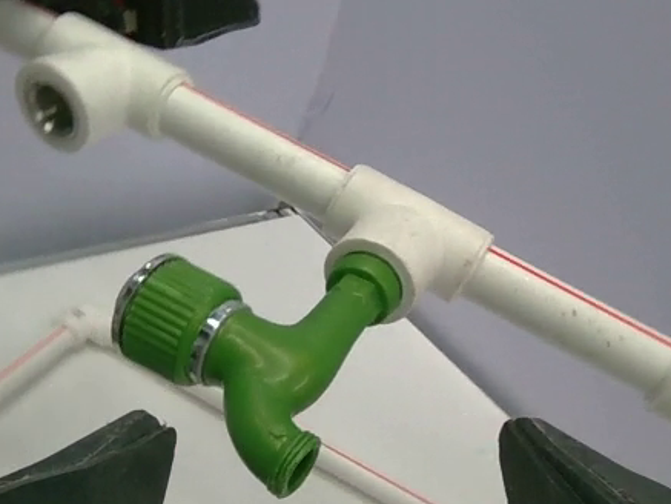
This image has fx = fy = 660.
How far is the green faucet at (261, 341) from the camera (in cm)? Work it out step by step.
Actual size: about 6.9 cm
Edge pixels: (133, 274), (331, 378)
Size in the image = sqrt((331 - 133)^2 + (378 - 274)^2) = 224 px
Depth = focal length * actual size / size in the image = 660 * 6.9 / 224 = 20.3 cm
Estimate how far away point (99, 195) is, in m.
0.79
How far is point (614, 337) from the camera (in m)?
0.26
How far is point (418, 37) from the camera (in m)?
0.76
